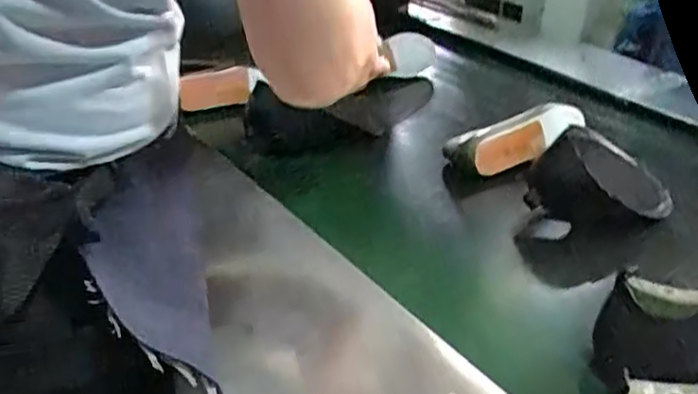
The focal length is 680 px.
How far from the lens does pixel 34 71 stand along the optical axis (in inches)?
17.13

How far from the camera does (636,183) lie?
3.298 feet

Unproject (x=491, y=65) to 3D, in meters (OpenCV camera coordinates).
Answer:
(0.246, -0.227, 1.180)

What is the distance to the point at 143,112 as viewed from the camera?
50.2 cm

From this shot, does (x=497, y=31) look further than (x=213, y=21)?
Yes

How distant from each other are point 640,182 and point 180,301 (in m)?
0.732

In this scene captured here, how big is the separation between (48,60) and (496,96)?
877mm

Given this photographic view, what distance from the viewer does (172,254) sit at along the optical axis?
54.3 cm

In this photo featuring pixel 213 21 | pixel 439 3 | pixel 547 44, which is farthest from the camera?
pixel 439 3

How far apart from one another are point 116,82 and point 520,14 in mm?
1597

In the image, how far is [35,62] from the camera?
0.432 m

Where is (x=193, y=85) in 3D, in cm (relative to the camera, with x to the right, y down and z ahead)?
(-23.0, -16.4, 100.9)

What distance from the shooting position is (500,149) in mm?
1050

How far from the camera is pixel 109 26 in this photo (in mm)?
456

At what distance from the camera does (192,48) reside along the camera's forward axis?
2.604ft

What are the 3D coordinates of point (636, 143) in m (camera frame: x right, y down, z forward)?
(0.483, -0.090, 1.148)

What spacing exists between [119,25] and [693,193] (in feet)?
3.196

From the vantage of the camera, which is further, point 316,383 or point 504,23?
point 504,23

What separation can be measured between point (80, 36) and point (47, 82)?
1.58 inches

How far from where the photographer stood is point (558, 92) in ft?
3.823

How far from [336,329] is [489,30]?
4.174 feet

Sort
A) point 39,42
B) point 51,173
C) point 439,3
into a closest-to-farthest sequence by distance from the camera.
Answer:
1. point 39,42
2. point 51,173
3. point 439,3

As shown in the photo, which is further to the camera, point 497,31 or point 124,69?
point 497,31
